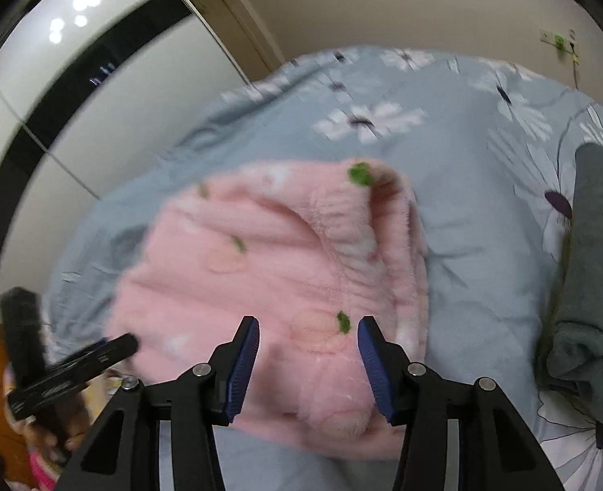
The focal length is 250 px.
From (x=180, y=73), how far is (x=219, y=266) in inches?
50.12

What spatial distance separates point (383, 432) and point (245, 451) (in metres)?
0.118

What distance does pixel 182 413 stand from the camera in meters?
0.053

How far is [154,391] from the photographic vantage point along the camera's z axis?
0.209 ft

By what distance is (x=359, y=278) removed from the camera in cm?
12.3

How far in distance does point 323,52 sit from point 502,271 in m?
0.864

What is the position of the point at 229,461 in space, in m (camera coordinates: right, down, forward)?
(-0.061, 0.177, 0.142)

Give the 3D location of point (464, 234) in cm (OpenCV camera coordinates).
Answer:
(12.1, -1.0, 15.8)

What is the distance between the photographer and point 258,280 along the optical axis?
0.502 feet

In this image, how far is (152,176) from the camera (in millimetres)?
519

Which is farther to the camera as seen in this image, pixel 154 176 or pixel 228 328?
pixel 154 176

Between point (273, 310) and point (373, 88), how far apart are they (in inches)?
19.74

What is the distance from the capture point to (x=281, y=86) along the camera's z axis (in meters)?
0.596

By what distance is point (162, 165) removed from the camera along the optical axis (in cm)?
56.5

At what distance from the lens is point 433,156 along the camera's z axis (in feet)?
0.718

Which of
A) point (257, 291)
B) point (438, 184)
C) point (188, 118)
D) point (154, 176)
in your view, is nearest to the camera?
point (257, 291)

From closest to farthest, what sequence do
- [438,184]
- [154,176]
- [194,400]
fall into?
1. [194,400]
2. [438,184]
3. [154,176]

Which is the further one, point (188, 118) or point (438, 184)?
point (188, 118)

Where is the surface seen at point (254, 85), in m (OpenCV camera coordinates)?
(-0.140, -0.474, 0.624)

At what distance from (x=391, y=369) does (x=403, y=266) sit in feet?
0.224

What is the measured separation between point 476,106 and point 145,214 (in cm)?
61.5

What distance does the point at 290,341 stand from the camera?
0.431 feet
